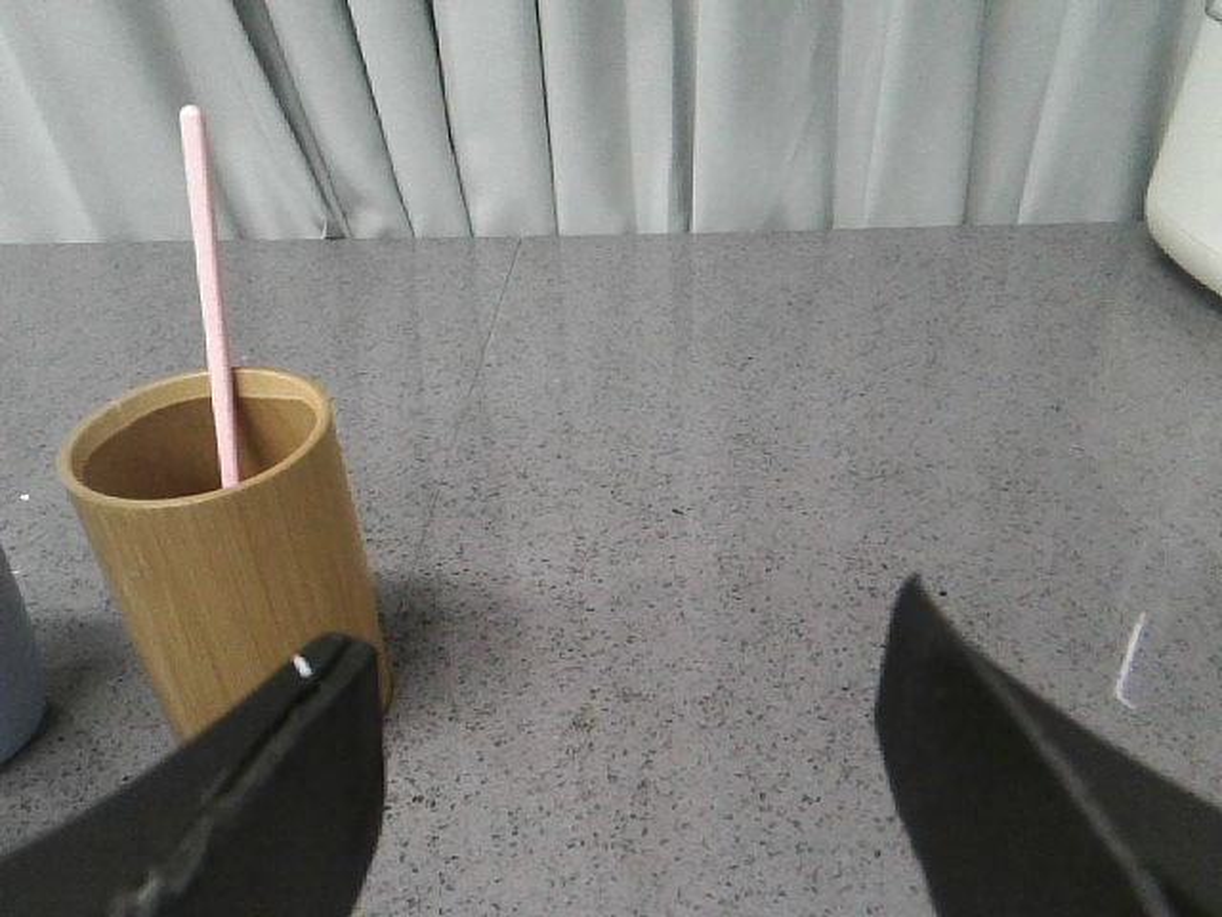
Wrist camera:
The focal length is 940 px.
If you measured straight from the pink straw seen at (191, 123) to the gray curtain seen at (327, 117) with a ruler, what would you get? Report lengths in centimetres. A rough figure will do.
43 cm
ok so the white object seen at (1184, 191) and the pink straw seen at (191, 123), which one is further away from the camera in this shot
the white object
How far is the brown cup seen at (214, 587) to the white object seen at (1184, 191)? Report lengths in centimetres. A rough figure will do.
62 cm
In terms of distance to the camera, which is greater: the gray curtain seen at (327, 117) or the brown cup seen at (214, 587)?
the gray curtain
